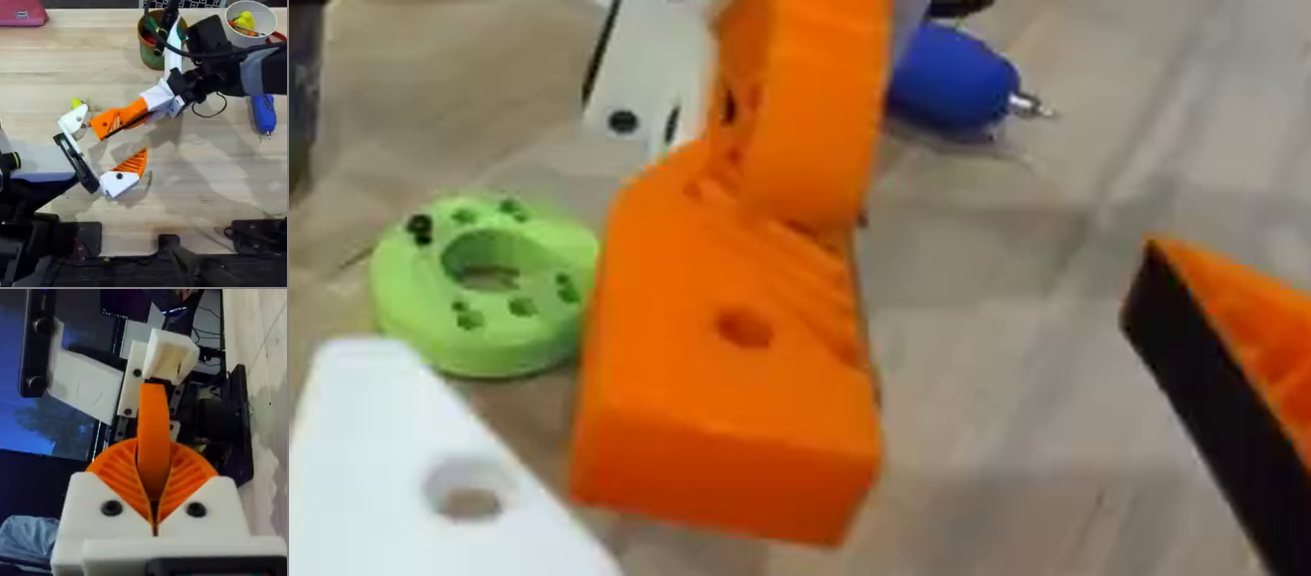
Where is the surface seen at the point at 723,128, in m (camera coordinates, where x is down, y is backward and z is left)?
(-0.027, -0.192, 0.013)

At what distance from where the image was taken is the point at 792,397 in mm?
150

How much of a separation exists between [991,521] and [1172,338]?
203mm

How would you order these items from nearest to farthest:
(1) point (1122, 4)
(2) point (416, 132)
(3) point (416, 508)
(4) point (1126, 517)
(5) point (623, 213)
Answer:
(3) point (416, 508) < (5) point (623, 213) < (4) point (1126, 517) < (2) point (416, 132) < (1) point (1122, 4)

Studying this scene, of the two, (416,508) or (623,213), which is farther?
(623,213)

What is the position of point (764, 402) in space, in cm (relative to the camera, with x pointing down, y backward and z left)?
(1.5, -14.8, 0.5)

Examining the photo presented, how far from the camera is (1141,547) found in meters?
0.39

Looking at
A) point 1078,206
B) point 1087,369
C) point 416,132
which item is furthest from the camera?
point 1078,206

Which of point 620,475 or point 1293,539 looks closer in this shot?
point 620,475

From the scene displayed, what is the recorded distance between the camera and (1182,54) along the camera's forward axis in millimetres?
687

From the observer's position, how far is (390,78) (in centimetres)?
53.0

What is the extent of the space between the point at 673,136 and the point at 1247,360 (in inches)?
5.28

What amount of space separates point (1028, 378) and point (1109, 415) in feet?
0.10

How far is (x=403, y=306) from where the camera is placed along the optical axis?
0.38 metres

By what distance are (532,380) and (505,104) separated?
18.9 centimetres

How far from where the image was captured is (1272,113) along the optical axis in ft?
2.11

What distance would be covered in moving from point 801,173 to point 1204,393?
0.234 feet

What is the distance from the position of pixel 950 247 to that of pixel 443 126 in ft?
0.77

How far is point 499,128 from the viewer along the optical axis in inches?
20.13

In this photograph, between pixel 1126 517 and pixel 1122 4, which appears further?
pixel 1122 4

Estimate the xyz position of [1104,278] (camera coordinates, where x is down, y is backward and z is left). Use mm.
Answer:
(-5, -501, -124)

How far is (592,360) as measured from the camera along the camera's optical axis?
15.0cm

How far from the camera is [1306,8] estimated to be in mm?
769
